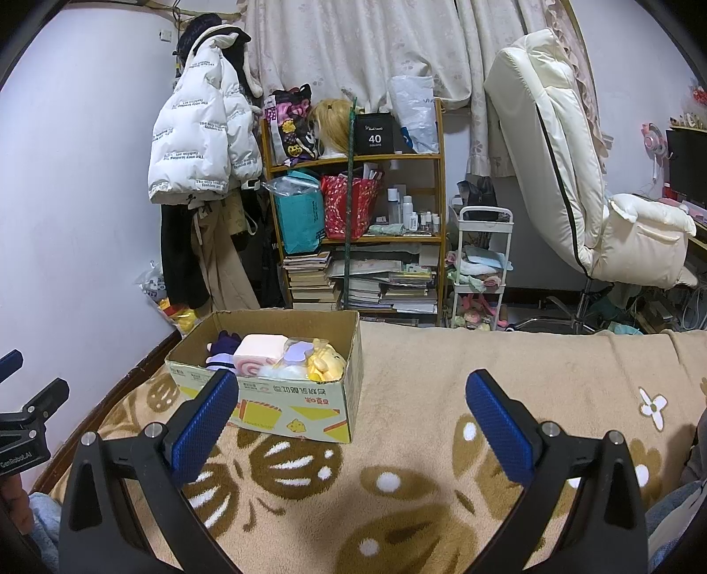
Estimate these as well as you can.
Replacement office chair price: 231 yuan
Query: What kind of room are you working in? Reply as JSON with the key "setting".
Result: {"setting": "a cluttered, lived-in room, probably a bedroom"}
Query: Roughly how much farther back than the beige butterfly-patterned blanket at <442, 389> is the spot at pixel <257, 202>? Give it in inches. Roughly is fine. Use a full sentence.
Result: The distance from the camera to the spot at pixel <257, 202> minus the distance to the beige butterfly-patterned blanket at <442, 389> comes out to 32 inches.
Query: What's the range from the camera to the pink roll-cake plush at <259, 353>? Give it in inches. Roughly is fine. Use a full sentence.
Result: Looking through the camera, the pink roll-cake plush at <259, 353> is about 13 inches away.
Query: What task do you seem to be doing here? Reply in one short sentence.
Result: I seem to be putting soft items into a container or taking them out of it.
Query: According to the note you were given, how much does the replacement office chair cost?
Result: 231 yuan
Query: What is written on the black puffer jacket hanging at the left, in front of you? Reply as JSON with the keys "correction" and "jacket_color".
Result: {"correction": "The puffer jacket hanging at the left is not black; it is white with small dark lettering that I can't read clearly.", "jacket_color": "white"}
